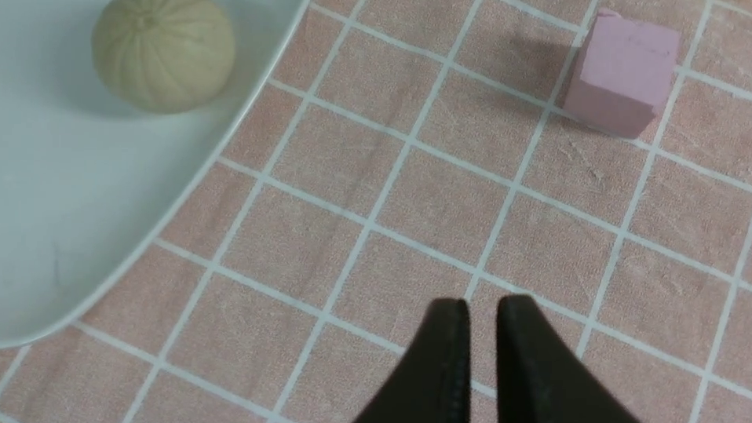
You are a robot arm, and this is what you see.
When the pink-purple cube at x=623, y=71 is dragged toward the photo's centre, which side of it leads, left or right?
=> left
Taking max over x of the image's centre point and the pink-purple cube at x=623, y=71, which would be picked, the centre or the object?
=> the object
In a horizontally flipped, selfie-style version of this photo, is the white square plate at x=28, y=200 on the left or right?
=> right
